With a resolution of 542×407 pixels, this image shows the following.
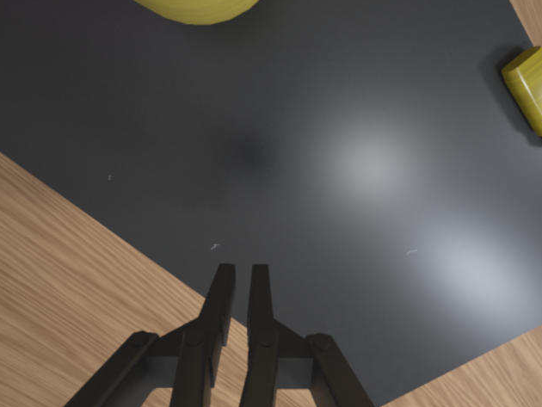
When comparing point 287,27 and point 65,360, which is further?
point 65,360

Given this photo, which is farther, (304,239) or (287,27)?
(304,239)

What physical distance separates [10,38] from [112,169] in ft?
0.223

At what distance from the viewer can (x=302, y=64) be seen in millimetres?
127

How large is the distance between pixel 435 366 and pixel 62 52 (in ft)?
0.990

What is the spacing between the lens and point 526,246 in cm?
16.6

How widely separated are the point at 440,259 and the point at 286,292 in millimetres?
97

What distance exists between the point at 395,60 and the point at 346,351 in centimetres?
19.0

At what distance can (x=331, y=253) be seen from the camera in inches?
6.66

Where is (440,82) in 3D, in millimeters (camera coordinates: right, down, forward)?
(78, -56, 129)

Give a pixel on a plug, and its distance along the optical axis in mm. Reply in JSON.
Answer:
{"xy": [531, 86], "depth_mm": 121}

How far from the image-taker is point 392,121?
137 millimetres

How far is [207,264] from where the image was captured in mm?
173

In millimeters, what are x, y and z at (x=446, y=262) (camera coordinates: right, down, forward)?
(108, 36, 171)

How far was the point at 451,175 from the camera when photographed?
0.148m

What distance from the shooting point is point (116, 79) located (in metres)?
0.131

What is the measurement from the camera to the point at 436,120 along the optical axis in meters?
0.136

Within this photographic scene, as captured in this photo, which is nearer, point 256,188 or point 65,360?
point 256,188
